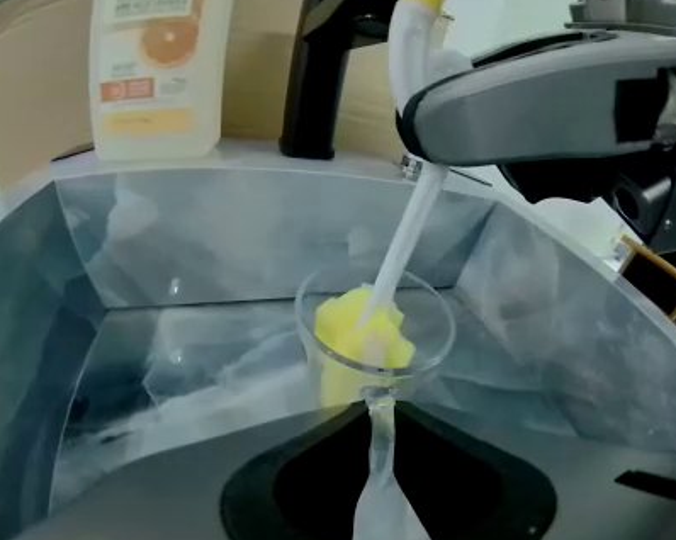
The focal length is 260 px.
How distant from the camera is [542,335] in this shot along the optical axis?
0.647 ft

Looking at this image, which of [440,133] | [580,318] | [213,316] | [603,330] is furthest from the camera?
[213,316]

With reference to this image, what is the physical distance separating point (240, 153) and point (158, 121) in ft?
0.237

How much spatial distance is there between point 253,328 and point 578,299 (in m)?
0.295

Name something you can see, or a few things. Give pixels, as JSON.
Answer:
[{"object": "clear cup", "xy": [377, 337]}]

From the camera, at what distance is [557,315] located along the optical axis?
18.3 cm

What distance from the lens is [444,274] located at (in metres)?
0.295

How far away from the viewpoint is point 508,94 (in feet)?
0.171

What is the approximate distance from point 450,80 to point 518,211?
0.229 m

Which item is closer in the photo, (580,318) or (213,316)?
(580,318)

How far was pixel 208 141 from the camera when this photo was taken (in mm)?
196

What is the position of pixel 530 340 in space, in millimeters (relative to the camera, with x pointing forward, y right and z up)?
(209, 192, -71)

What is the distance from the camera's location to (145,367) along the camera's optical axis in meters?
0.184

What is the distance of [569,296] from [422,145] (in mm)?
210

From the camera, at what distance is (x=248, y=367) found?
0.202 meters

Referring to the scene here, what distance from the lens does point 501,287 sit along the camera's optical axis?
245 millimetres

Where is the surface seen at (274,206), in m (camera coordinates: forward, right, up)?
(0.205, -0.052, 0.051)

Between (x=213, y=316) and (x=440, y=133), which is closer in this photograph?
(x=440, y=133)
